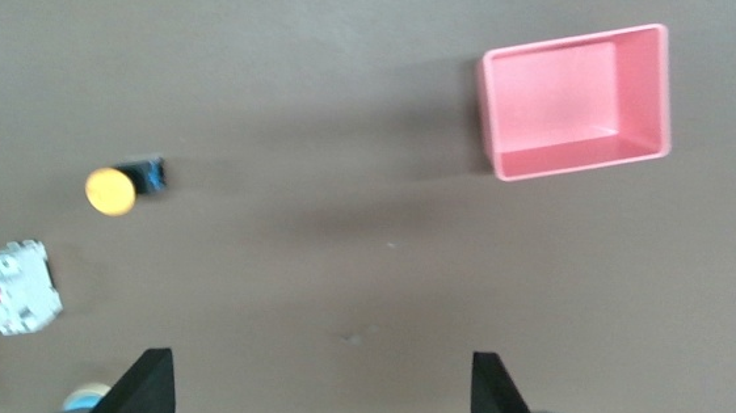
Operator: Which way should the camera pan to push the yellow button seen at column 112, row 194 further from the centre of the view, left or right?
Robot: right
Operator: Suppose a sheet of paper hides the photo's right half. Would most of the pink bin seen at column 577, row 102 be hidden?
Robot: yes
